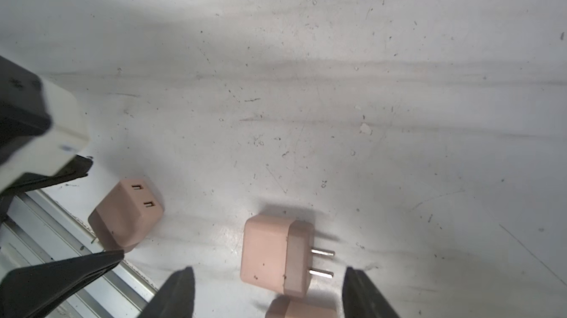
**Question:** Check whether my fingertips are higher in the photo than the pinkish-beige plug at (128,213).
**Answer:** No.

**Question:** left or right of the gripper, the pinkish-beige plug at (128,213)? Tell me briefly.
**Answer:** Left.

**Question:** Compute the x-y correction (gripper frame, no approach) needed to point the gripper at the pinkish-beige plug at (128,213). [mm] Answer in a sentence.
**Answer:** Go 113 millimeters left and 71 millimeters down.

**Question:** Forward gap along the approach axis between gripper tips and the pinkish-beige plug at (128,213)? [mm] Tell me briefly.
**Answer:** Something like 108 millimeters.

